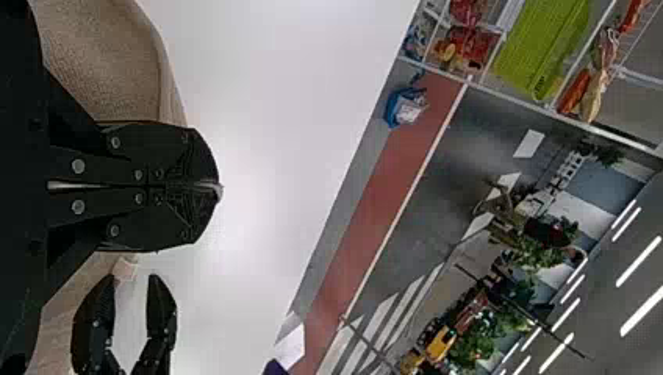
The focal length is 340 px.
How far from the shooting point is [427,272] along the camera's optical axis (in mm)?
5841

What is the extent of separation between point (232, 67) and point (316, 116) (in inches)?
6.81

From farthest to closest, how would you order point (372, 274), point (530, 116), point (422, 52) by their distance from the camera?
1. point (530, 116)
2. point (372, 274)
3. point (422, 52)

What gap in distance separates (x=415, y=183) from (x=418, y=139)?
0.570 meters

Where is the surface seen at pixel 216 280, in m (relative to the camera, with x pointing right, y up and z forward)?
(-0.197, -0.161, 0.576)

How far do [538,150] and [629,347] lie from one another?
427.1 cm

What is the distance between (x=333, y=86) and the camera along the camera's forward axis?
0.525 metres

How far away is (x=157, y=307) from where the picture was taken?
0.426 m

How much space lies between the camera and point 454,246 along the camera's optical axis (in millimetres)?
6303

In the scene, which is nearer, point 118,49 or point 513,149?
point 118,49

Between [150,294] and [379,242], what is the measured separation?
3119 mm

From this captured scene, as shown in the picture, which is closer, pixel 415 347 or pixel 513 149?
pixel 513 149

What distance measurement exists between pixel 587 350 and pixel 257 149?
24.527ft

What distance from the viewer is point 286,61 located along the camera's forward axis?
44.0 centimetres

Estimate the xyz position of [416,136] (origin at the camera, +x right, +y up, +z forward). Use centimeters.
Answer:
(69.8, 40.6, 278.5)

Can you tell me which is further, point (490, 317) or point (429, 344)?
point (490, 317)

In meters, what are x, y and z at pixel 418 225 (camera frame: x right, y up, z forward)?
(1.050, -0.484, 4.112)

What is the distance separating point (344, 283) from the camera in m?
3.344

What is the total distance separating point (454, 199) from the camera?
4.649 m

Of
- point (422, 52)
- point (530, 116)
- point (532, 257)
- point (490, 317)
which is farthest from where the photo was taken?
point (490, 317)

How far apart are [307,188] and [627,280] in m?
8.396

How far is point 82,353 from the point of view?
0.349 m

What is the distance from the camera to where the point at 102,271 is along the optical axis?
1.282ft
